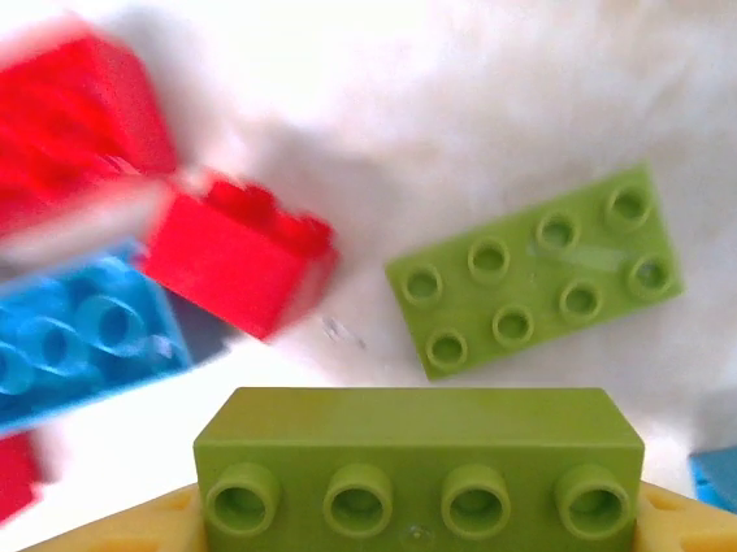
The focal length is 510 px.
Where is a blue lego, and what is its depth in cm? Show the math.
Location: (91, 331)
Opposite edges: (50, 270), (96, 397)
Apparent size = √((96 − 50)² + (397 − 270)²) = 135 px
True size ≈ 3.1 cm
Depth = focal length × true size / apparent size = 510 × 3.1 / 135 = 11.7 cm
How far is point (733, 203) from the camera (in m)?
0.12
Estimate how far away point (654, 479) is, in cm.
13.5
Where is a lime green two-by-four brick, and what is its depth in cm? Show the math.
Location: (460, 505)
Opposite edges: (204, 505), (634, 505)
Apparent size = 634 − 204 = 430 px
True size ≈ 6.1 cm
Depth = focal length × true size / apparent size = 510 × 6.1 / 430 = 7.2 cm
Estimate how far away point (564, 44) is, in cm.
11.7
